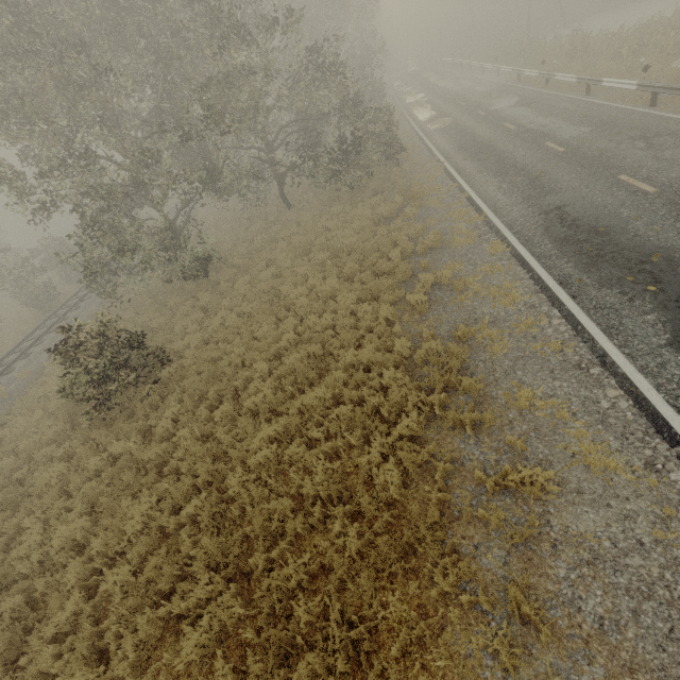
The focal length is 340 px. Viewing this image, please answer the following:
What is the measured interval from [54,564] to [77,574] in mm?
1404

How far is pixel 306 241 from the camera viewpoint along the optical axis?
1573 cm

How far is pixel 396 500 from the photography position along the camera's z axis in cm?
598

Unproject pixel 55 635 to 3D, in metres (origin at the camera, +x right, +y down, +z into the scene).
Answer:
(-5.16, 5.37, 6.17)

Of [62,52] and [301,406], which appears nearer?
[301,406]

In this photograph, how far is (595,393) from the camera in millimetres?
5957

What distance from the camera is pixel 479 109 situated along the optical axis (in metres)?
22.0

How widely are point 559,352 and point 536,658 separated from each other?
4.98 m

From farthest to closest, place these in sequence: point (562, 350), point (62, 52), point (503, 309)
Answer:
point (62, 52), point (503, 309), point (562, 350)

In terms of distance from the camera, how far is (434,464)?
19.6 ft

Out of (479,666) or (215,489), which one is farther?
(215,489)

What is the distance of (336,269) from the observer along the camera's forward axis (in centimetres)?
1280

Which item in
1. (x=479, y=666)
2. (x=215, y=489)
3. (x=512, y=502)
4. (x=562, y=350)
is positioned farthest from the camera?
(x=215, y=489)

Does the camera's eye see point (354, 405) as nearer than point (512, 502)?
No

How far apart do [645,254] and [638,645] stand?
7462mm

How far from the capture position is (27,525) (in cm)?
822

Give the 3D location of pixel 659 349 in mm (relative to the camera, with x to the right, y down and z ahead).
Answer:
(5579, 158, 5941)

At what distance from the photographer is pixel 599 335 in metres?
6.61

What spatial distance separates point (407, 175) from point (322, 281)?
31.6ft

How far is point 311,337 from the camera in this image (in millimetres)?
10328

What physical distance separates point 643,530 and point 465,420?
2577 millimetres

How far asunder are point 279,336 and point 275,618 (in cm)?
695

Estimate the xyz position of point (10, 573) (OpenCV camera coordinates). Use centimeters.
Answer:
(-726, 513, 748)
